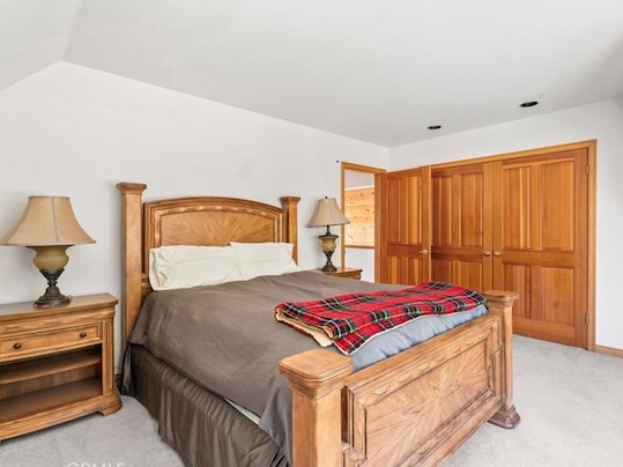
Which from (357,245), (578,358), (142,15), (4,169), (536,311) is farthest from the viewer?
(357,245)

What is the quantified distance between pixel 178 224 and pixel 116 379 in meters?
1.23

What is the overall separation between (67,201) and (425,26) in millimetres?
2411

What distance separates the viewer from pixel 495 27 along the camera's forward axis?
6.73ft

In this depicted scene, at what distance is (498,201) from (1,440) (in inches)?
174

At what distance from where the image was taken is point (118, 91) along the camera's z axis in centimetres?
285

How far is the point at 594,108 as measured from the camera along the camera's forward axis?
10.6 feet

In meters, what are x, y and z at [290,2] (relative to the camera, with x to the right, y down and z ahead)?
(-0.10, -1.18, 1.87)

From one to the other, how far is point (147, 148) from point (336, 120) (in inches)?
74.4

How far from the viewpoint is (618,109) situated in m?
3.09

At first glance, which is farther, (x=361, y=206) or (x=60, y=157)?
(x=361, y=206)

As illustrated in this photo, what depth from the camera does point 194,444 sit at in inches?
69.4

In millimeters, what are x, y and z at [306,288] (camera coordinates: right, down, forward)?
(-27, 384, 2556)

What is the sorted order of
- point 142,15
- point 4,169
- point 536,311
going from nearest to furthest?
point 142,15 < point 4,169 < point 536,311

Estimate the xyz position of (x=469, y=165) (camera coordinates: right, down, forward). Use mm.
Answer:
(1863, -794, 4157)

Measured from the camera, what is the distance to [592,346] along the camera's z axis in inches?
128

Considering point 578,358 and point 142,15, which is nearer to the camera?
point 142,15

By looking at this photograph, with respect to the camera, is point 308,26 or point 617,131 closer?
point 308,26

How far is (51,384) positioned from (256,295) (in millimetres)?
1504

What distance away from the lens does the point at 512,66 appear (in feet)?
8.29

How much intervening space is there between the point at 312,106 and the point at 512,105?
1891 mm

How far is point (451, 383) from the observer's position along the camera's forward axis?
5.42 feet

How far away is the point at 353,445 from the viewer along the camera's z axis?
117 centimetres
